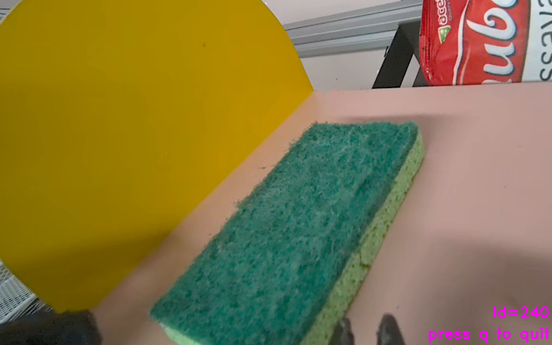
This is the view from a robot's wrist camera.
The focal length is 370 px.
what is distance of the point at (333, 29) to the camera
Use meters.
0.415 m.
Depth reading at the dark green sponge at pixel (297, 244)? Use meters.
0.146 m.
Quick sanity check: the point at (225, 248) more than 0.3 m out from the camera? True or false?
False.
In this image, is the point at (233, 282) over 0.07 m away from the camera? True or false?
True.
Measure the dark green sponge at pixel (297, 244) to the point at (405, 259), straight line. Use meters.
0.042 m.
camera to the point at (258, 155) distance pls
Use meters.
0.264 m.
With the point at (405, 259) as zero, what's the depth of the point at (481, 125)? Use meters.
0.030 m.
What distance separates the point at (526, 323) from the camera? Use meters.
0.101 m.
